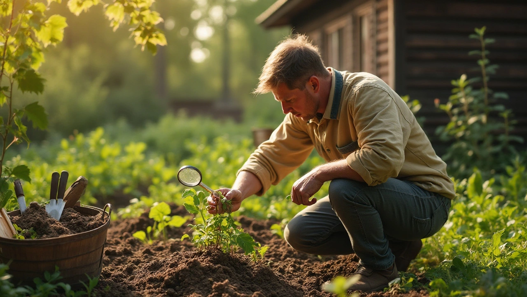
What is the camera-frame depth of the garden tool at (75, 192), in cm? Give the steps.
Opposite edges: (87, 179), (64, 208)
Real size across the line of sight ≈ 22.0 cm
Size in the image = √((87 − 64)² + (208 − 179)²) = 37 px
Focal length ≈ 450 px
Distance = focal length × real size / size in the image = 450 × 22.0 / 37 = 267.6 cm
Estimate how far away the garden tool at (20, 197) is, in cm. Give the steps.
Opposite edges: (16, 179), (24, 213)
Real size across the line of sight ≈ 20.4 cm
Size in the image = √((24 − 16)² + (213 − 179)²) = 35 px
Distance = focal length × real size / size in the image = 450 × 20.4 / 35 = 262.3 cm
